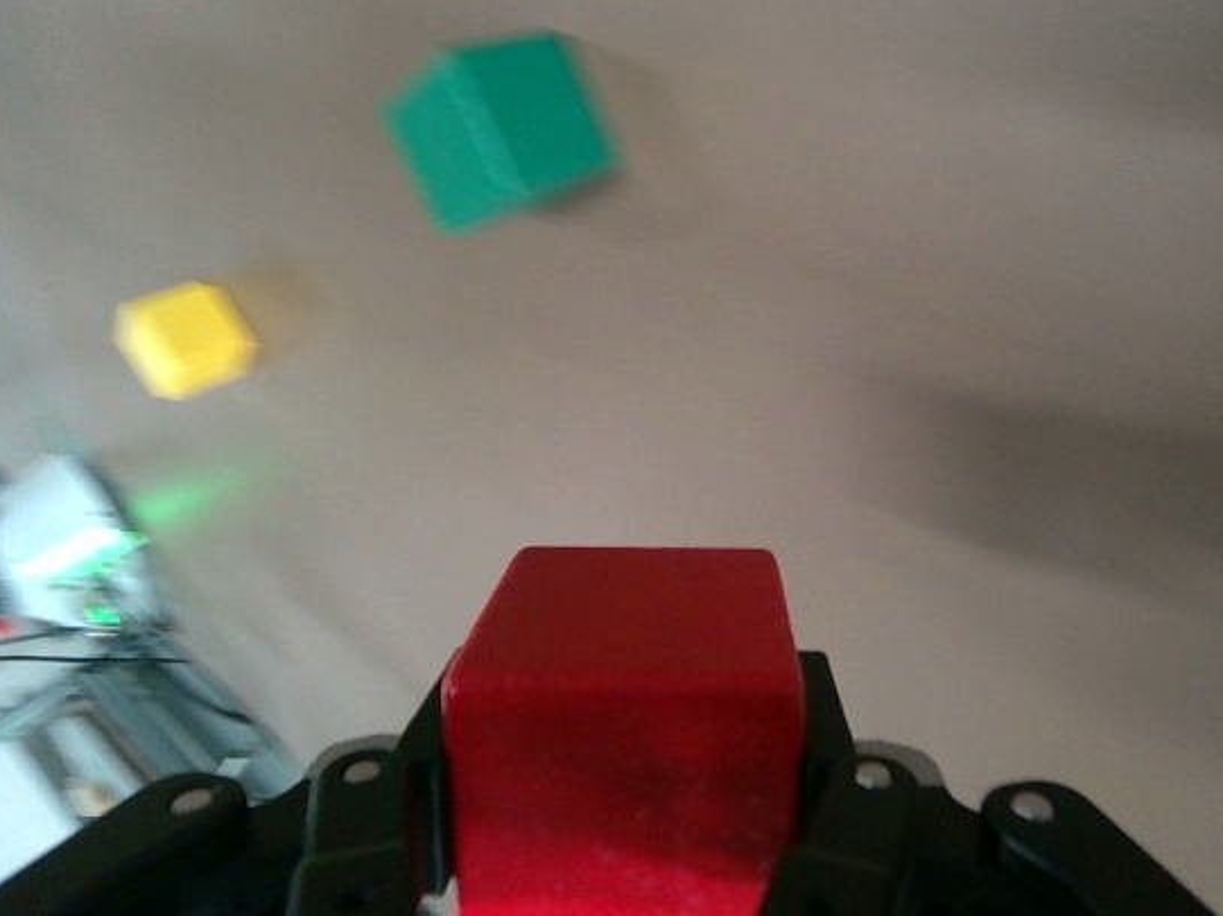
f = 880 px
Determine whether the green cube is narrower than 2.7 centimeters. No.
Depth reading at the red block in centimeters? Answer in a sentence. It's roughly 12.5 centimeters from the lens.
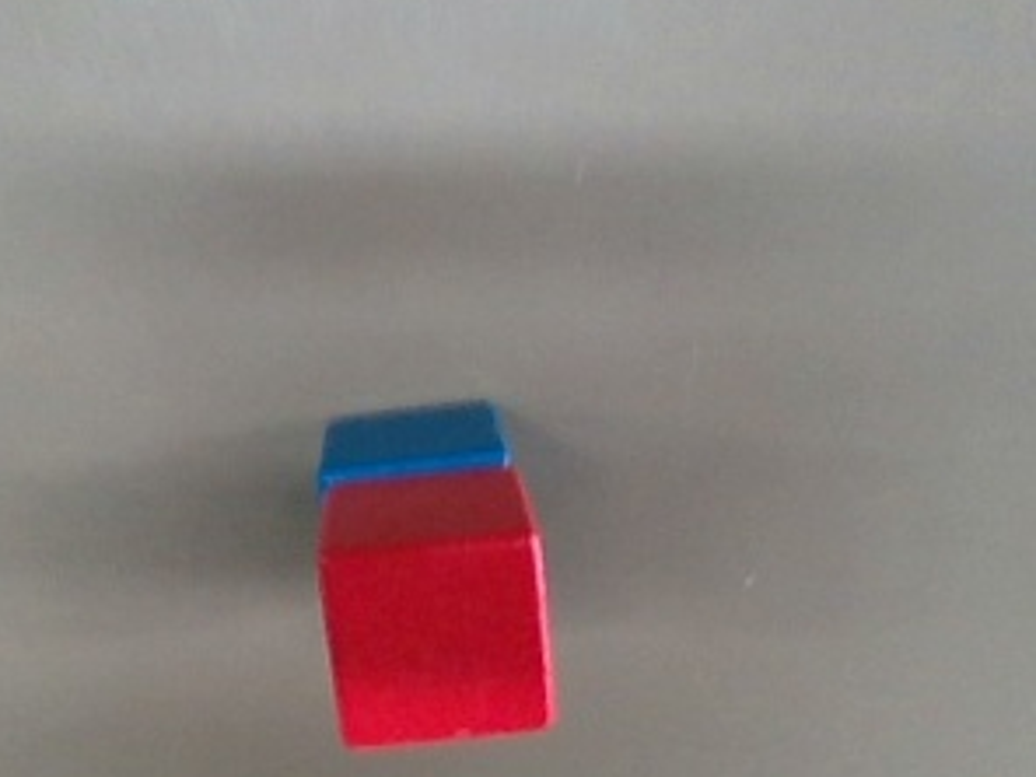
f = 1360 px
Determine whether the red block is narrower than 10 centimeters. Yes.
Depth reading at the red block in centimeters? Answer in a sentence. It's roughly 29.6 centimeters from the lens.
